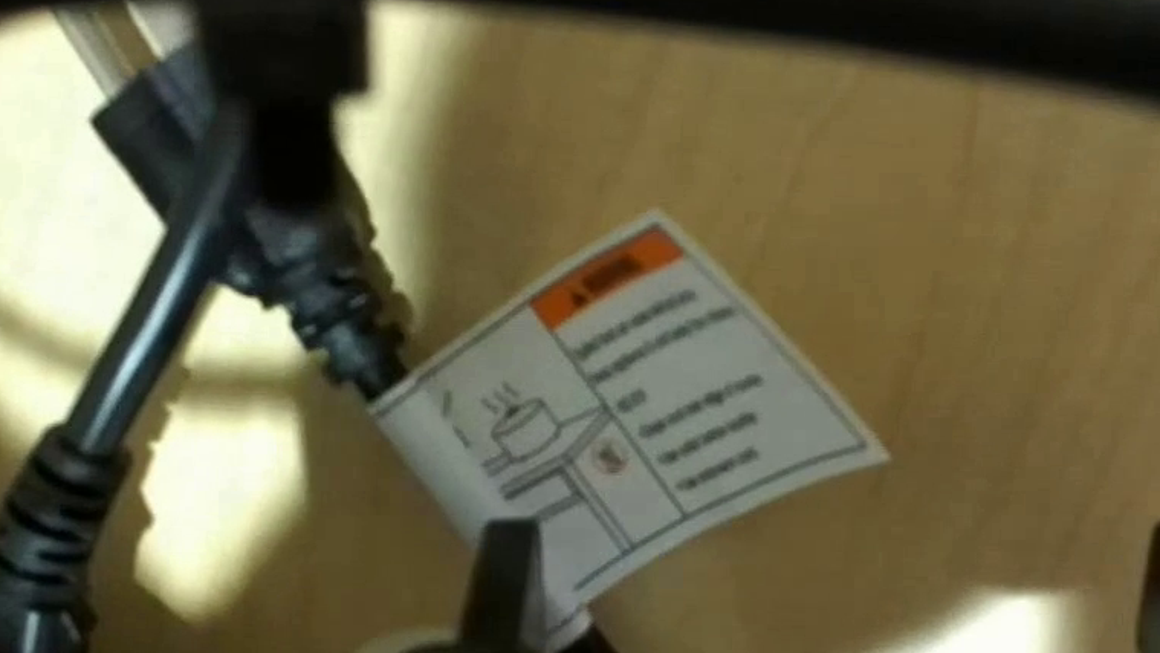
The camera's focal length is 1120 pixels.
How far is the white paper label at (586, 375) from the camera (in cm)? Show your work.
Physical size ≈ 4.4 cm
Opposite edges: (526, 289), (699, 534)
Size in the image = √((699 − 526)² + (534 − 289)²) = 300 px
Distance from the camera = focal length × physical size ÷ size in the image = 1120 × 4.4 ÷ 300 = 16.4 cm
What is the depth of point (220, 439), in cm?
17.6
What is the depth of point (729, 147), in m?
0.163
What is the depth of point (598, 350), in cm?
16.0
